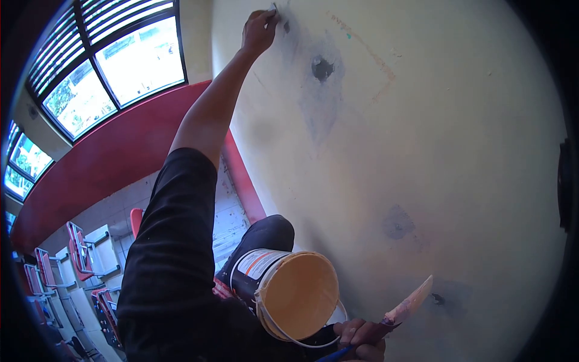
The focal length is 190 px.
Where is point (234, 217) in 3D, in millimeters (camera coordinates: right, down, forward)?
(-717, 414, 2334)

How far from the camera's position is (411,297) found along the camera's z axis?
0.565 ft

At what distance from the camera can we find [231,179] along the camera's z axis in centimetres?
250.6

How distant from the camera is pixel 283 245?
523 millimetres

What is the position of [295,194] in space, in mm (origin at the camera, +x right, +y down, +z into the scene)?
(21, 30, 608)

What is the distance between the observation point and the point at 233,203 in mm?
2373

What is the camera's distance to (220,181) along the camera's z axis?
254.0cm

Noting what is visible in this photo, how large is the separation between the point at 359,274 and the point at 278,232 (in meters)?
0.25

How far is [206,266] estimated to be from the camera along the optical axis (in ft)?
0.59

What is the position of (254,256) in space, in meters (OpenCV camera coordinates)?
(-0.076, 0.155, 0.380)

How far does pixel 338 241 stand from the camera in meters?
0.46

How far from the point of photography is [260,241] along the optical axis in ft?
1.58

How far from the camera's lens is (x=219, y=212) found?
2.36 meters
